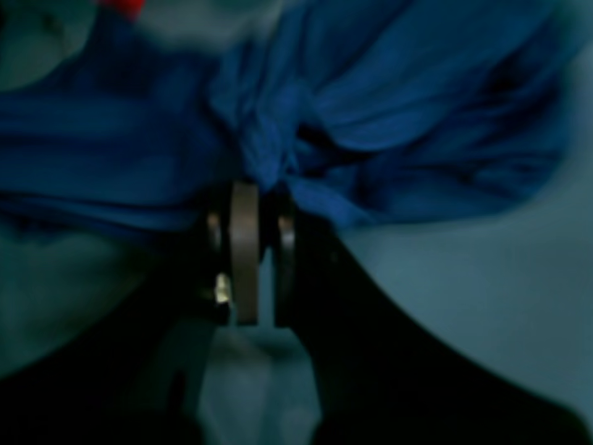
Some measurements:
Question: Would you say the surface at <237, 230> lies more than 20 cm from where the camera is? Return a boolean.
Answer: False

Question: Less than 32 cm between the lens and the surface at <547, 360>? Return a boolean.
Answer: True

Question: What depth does the camera see the surface at <575, 63> at (cm)? Leave out the unit.
Answer: 17.4

Question: How far does the surface at <237, 234> lie from the point of view of this shot (cm)? Leave out the unit.
Answer: 9.4

Question: Looking at this photo, what's the depth of the surface at <288, 384> (cm)? Leave out the unit.
Answer: 21.3

Question: Please tell me the depth of the surface at <215, 395> as seen from the camera. Answer in cm. Leave out the unit.
Answer: 22.5

Question: Camera-to-surface at <583, 269> range (cm)? Leave out the unit.
Answer: 17.9

Question: Find the distance between the surface at <237, 230> and the surface at <547, 360>. Answer in cm. Leave out the unit.
Answer: 17.4

